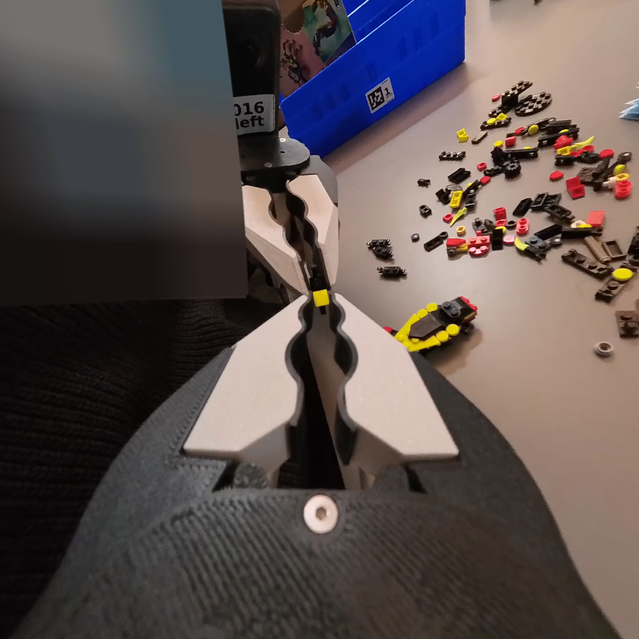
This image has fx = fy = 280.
[request] How far from the camera would you say the blue bin near (379, 94) is? Reply in plain English.
[reply] Approximately 432 millimeters.
[request] How far from the camera would you say the small yellow brick near (321, 298) is? Reply in plain English.
[reply] Approximately 147 millimeters.
[request] How far from the camera would you say the lone grey round stud near (603, 348) is? Reply in plain English.
[reply] Approximately 161 millimeters.
[request] How far from the camera would you say the point at (1, 415) is? Reply in plain English.
[reply] Approximately 118 millimeters.
[request] How far from the camera would you say the point at (354, 144) is? Reply in plain English.
[reply] Approximately 458 millimeters.
